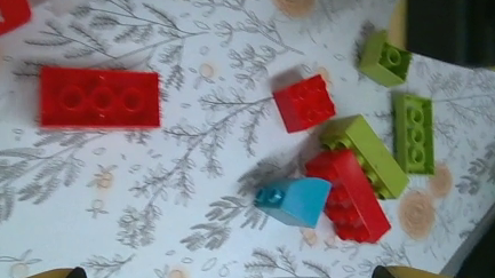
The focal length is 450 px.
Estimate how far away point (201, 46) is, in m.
0.295
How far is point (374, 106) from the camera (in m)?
0.354
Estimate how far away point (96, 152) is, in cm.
25.7
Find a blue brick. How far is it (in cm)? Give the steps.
Pixel: (294, 201)
Edges: (255, 203), (325, 203)
Size in the image = 325 - 255 = 70 px
True size ~ 4.4 cm
Depth = focal length * true size / size in the image = 450 * 4.4 / 70 = 28.3 cm
